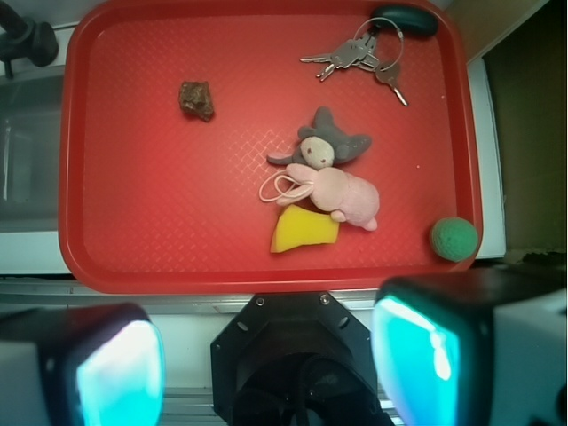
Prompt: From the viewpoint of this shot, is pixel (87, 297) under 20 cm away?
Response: no

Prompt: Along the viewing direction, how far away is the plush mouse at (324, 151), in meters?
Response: 0.245 m

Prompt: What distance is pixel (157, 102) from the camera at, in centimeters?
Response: 28.3 cm

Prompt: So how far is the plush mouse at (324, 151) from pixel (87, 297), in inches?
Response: 10.4 in

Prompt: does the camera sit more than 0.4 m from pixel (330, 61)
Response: no

